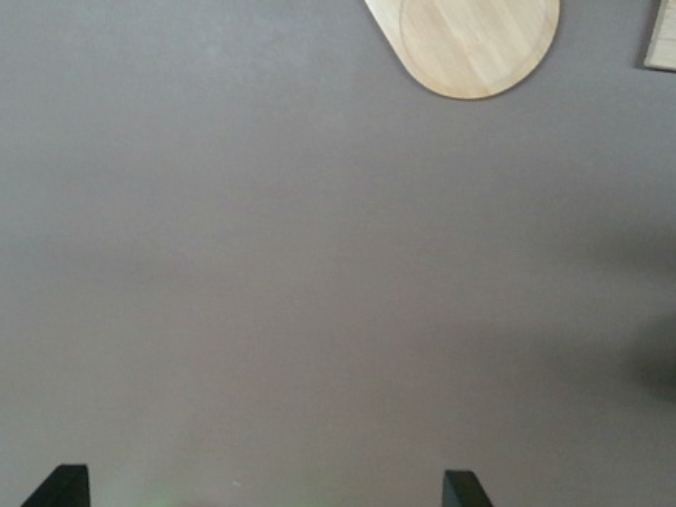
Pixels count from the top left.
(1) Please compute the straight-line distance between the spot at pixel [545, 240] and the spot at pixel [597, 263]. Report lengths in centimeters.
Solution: Approx. 5.0 centimeters
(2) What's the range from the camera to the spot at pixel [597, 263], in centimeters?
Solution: Approx. 55.0 centimeters
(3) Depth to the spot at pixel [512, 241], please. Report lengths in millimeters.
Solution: Approx. 559 millimeters
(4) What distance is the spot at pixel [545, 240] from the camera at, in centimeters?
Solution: Approx. 55.4 centimeters
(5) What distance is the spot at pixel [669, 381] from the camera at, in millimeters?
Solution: Approx. 560 millimeters
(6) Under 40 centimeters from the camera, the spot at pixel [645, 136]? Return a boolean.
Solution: False
